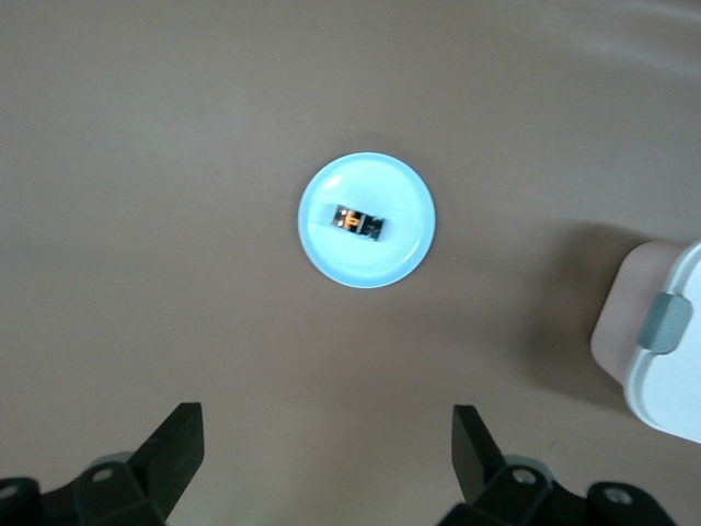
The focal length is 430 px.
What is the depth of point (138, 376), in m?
0.65
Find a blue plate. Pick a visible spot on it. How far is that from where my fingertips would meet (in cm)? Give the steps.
Where the fingertips would meet: at (327, 428), depth ≈ 16.4 cm
Blue plate: at (376, 185), depth ≈ 58.5 cm
Forward = object depth − fingertip depth = 58.5 − 16.4 = 42.1 cm
Right of the fingertips ≈ 4.1 cm
Down from the fingertips ≈ -17.5 cm
Straight-line distance = √(forward² + right² + down²) = √(42.1² + 4.1² + (-17.5)²) = 45.8 cm
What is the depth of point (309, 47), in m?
0.56
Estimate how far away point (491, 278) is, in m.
0.61
